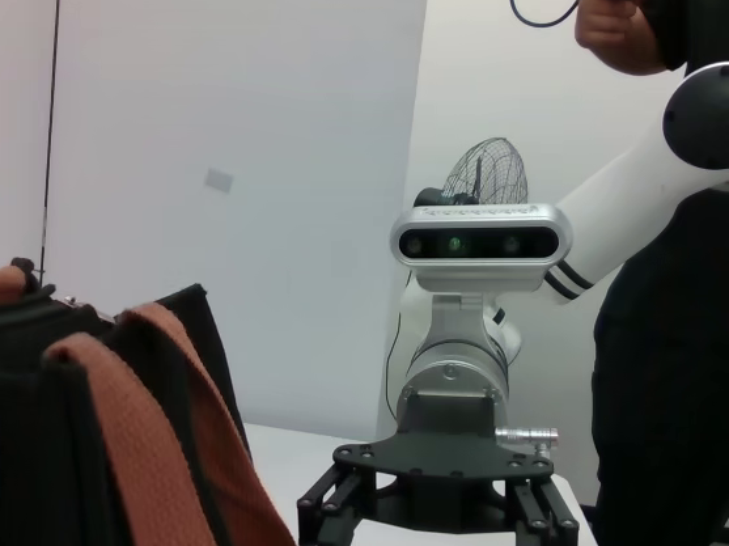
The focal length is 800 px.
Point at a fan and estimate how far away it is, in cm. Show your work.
Location: (483, 173)
Edge pixels: (452, 170), (524, 170)
Size in pixels = 524 - 452 = 72 px
Physical size ≈ 20.7 cm
Distance from the camera = focal length × physical size / size in pixels = 800 × 20.7 / 72 = 230.0 cm
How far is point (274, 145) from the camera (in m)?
0.864
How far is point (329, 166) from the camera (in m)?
0.860
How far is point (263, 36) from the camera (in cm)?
84.8
